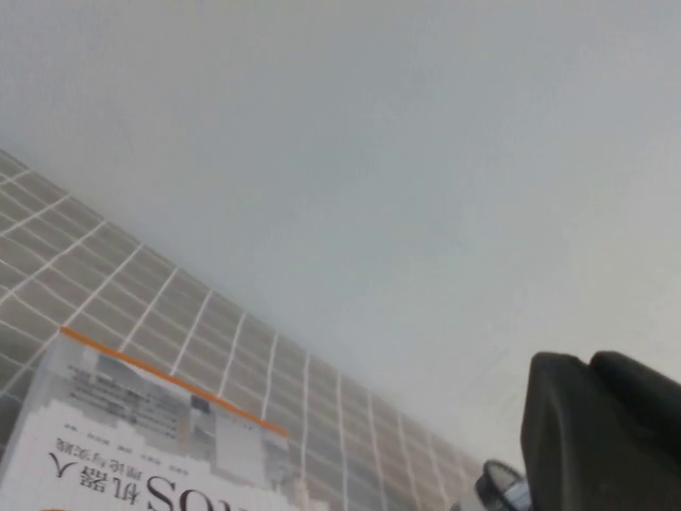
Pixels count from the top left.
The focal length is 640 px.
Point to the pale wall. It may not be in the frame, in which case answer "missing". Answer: 372,160
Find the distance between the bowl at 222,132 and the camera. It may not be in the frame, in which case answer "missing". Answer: missing
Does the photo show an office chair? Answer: no
